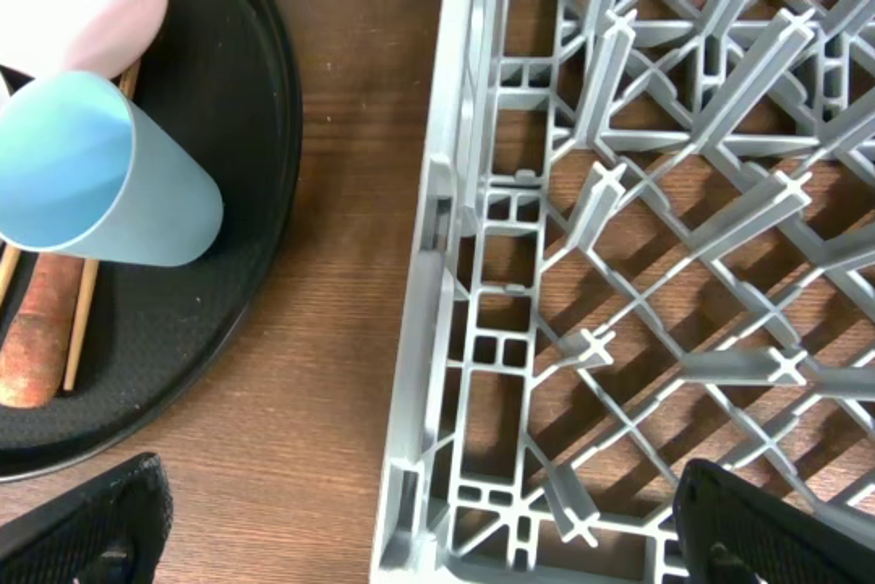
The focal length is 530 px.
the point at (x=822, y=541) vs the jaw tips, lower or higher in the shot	lower
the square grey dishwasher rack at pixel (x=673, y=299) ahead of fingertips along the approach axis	5.9 in
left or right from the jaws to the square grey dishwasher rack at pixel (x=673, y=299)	right
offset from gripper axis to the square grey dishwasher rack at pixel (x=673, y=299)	4.7 in to the right, then 1.3 in down
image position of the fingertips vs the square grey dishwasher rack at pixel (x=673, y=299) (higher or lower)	lower
